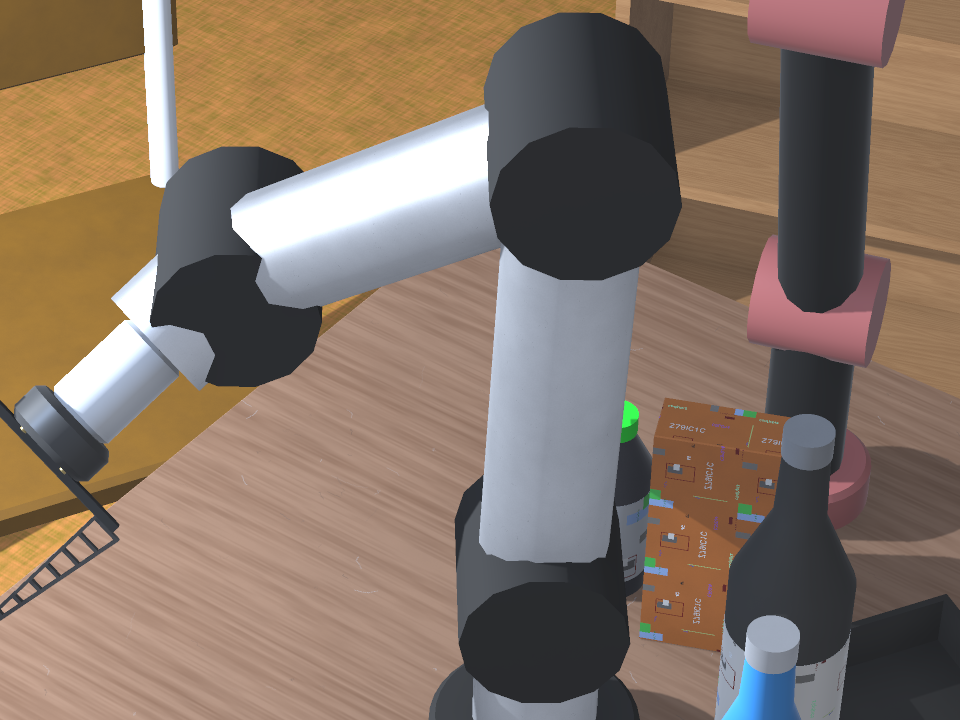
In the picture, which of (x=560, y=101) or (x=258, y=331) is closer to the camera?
(x=560, y=101)

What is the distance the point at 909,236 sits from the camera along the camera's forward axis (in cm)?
305.3

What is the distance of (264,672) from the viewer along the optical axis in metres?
2.053

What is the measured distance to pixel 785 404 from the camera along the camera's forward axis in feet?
6.970

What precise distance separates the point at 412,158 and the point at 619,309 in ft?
0.469

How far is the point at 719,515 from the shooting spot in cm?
200.2

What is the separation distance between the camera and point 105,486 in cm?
274.1

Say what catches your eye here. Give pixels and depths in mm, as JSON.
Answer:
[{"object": "bottle", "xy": [795, 577], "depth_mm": 1825}]

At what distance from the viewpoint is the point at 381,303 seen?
7.749ft

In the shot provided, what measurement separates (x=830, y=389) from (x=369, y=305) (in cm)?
41.0

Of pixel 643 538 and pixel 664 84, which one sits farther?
pixel 643 538

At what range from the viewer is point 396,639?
208.0cm

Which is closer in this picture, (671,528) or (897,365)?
(671,528)

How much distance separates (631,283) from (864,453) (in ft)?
1.621

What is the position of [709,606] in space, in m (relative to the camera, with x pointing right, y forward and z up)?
(0.151, 2.053, -0.162)

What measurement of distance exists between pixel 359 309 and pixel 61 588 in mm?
365

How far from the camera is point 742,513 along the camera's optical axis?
6.551 ft

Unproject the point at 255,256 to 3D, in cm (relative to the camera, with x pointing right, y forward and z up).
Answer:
(-13.2, 183.5, 6.1)
